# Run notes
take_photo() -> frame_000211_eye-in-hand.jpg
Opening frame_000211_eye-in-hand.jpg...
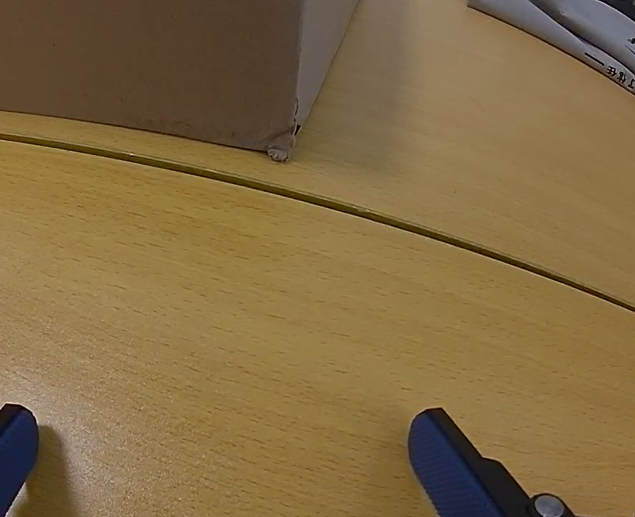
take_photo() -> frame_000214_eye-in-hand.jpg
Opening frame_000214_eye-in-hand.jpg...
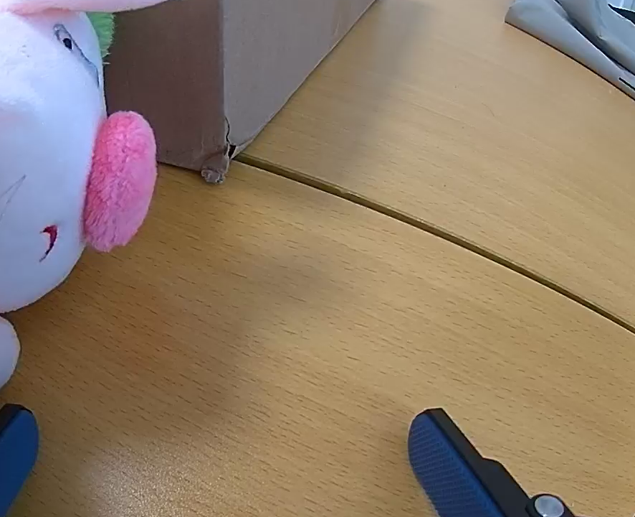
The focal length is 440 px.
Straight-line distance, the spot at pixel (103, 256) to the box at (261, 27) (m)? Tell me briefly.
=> Around 0.101 meters, point to point.
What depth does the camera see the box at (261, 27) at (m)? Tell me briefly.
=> Roughly 0.147 meters from the viewpoint.
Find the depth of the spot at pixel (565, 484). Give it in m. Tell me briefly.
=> Somewhere near 0.113 meters.
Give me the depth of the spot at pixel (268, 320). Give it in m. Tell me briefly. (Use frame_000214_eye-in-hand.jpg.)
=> It's roughly 0.133 meters from the lens.
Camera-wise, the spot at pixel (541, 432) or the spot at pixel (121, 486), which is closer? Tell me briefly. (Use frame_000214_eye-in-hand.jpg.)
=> That's the spot at pixel (121, 486).
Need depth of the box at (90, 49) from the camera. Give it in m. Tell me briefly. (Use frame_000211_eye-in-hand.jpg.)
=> Roughly 0.147 meters.
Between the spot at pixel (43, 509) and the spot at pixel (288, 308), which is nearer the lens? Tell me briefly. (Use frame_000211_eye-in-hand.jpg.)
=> The spot at pixel (43, 509) is closer to the camera.
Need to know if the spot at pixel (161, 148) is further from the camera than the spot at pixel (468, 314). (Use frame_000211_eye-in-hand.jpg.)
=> Yep.
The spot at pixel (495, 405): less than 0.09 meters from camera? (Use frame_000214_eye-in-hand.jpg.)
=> Nope.
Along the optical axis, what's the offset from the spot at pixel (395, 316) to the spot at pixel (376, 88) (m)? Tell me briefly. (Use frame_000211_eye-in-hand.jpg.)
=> 0.095 meters farther.
